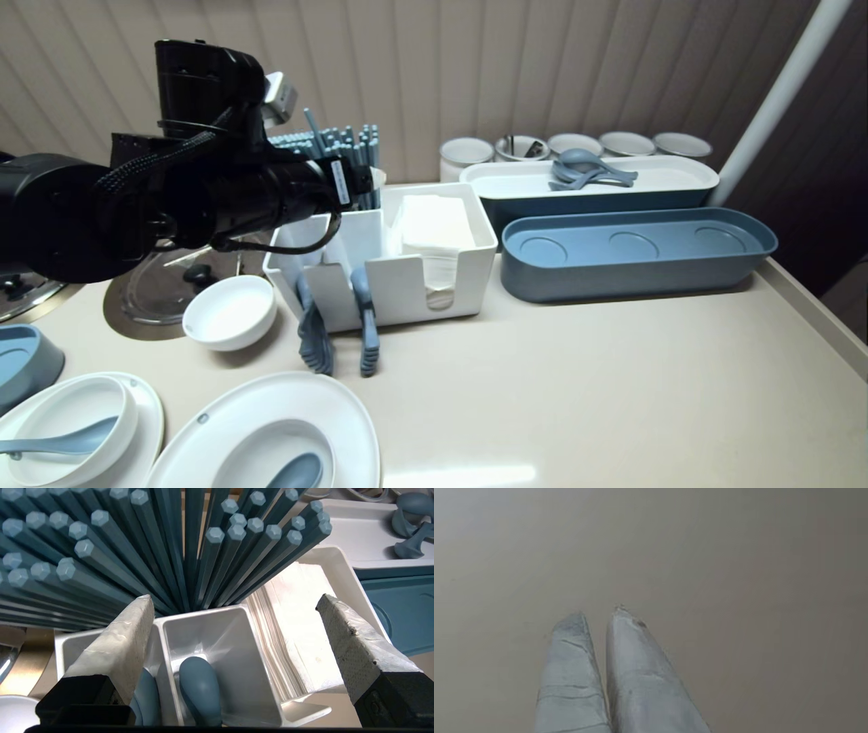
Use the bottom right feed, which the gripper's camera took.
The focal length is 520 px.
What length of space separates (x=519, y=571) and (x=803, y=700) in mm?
155

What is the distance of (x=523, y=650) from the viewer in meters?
0.24

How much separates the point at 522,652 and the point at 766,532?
6.11 inches

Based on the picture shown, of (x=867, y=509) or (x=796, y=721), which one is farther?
(x=867, y=509)

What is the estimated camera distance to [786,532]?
1.017 ft

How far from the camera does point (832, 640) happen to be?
25.9 cm

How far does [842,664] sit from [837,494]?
0.13 m

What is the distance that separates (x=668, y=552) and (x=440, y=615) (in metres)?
0.13

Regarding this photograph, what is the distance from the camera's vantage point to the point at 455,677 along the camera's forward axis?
0.23m

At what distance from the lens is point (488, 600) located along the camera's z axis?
0.856 ft

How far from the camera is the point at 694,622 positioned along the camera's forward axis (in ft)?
0.85

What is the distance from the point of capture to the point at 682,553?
0.961ft

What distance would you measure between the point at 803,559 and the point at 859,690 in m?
0.08

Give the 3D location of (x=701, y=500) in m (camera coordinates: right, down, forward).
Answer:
(0.028, -0.065, 0.326)

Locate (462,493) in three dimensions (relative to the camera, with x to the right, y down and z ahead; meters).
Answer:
(-0.120, -0.074, 0.320)

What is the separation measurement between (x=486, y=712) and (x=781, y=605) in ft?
0.50

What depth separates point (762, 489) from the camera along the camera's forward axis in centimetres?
33.6

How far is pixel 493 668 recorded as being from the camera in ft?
0.76

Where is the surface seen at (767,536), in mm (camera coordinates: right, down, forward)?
(62, -40, 307)
